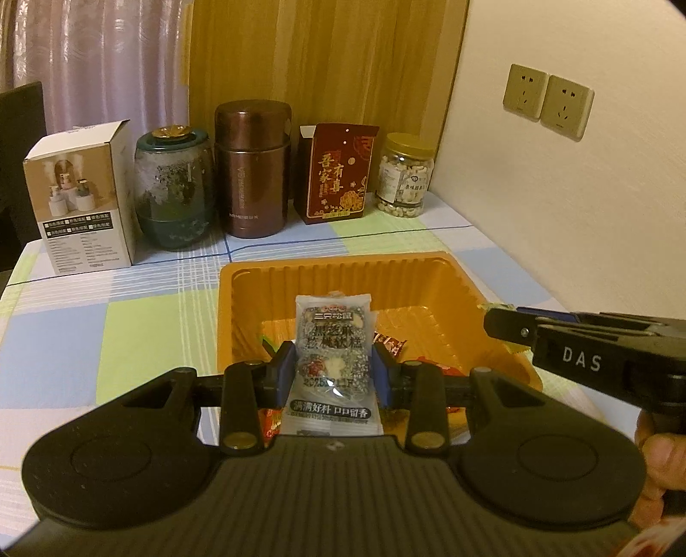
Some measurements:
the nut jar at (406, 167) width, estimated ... 9.2 cm
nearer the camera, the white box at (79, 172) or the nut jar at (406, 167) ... the white box
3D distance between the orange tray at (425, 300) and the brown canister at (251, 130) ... 31.3 cm
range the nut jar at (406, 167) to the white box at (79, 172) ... 49.3 cm
